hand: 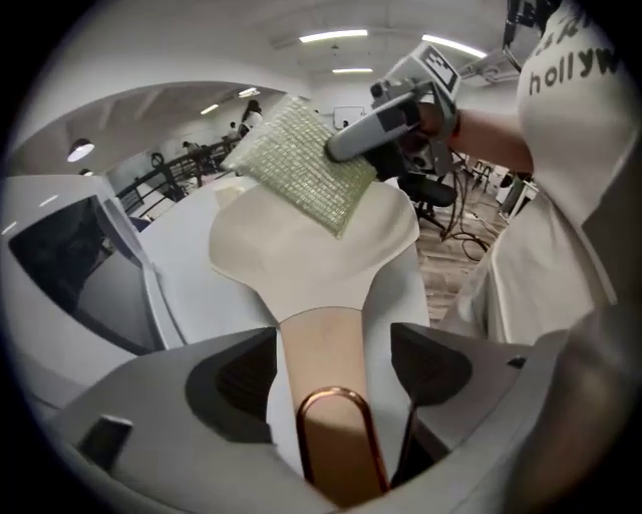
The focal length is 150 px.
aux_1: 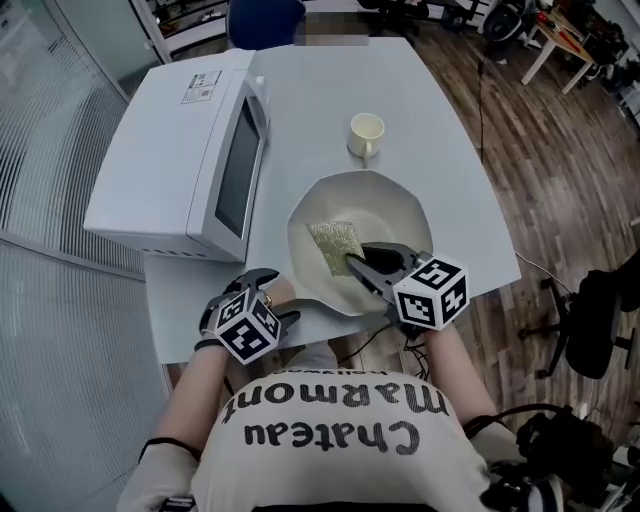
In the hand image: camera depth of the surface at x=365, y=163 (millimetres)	144
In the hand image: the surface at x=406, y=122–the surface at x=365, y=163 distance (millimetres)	59
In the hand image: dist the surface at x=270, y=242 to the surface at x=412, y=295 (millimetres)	262
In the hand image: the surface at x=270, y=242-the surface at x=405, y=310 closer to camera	surface at x=405, y=310
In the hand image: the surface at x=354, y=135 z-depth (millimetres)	112
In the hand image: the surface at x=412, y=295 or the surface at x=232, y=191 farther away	surface at x=232, y=191
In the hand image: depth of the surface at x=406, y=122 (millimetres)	110
